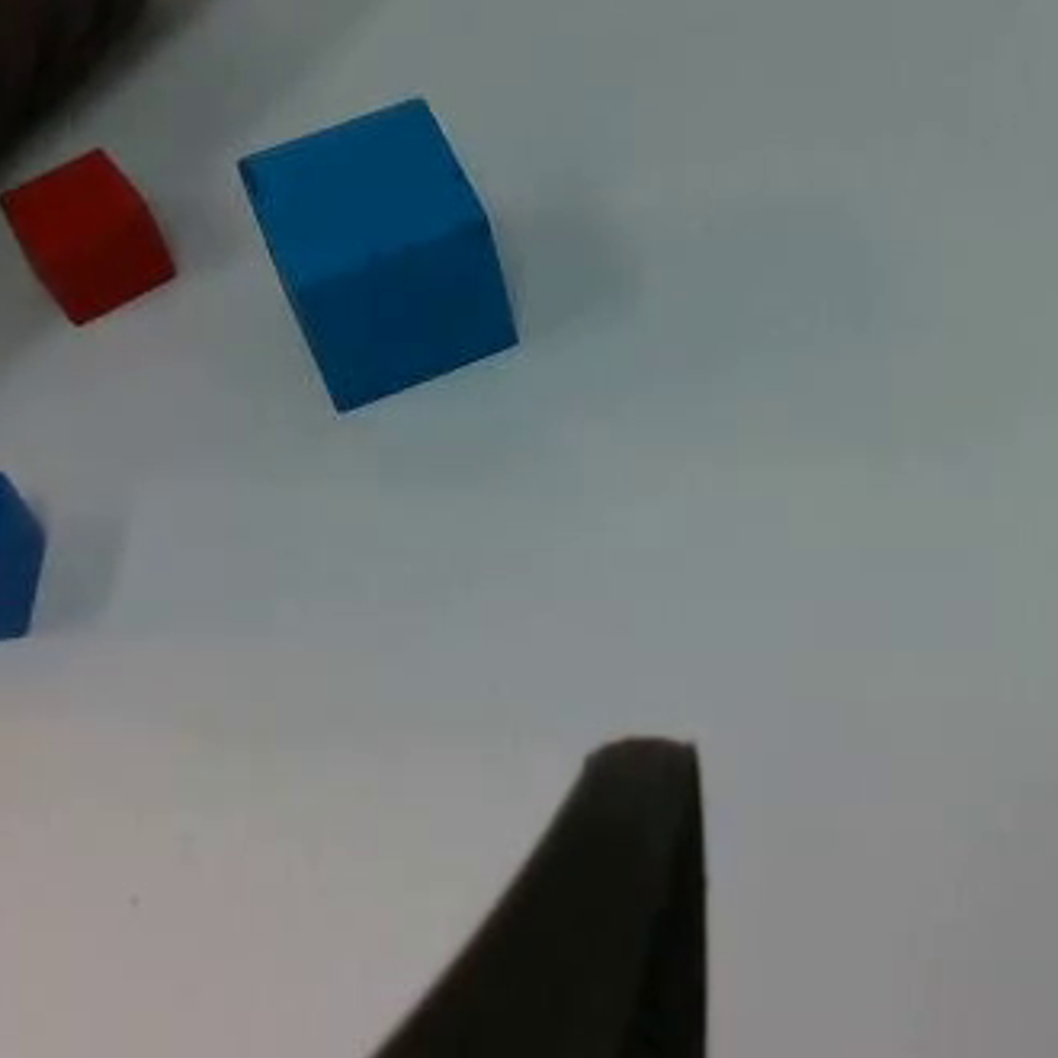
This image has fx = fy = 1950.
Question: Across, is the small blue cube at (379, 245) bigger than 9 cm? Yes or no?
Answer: No

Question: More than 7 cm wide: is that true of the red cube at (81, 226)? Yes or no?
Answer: No

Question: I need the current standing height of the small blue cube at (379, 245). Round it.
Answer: 5 cm

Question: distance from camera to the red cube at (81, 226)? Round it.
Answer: 50 cm

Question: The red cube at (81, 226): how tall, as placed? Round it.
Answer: 3 cm

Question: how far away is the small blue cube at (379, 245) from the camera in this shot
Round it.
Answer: 46 cm

